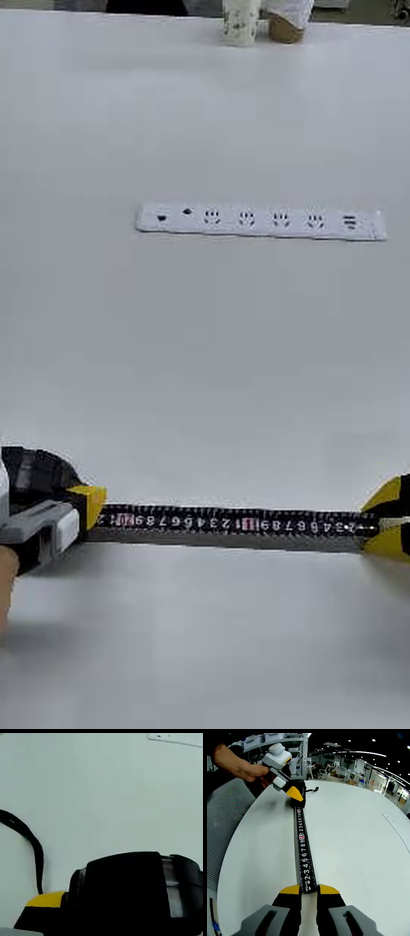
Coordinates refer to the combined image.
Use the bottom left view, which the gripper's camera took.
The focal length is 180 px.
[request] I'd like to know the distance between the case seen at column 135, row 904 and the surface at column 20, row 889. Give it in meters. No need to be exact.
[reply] About 0.13m.
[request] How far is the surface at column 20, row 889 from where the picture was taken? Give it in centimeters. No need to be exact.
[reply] That's 16cm.
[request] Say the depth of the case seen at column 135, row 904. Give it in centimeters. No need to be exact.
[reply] The camera is 7cm from the case seen at column 135, row 904.
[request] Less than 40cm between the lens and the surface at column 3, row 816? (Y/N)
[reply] Y
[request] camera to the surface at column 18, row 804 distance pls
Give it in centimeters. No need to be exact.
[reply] Roughly 23cm from the viewpoint.
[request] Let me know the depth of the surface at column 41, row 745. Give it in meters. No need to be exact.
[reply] 0.35m from the camera.
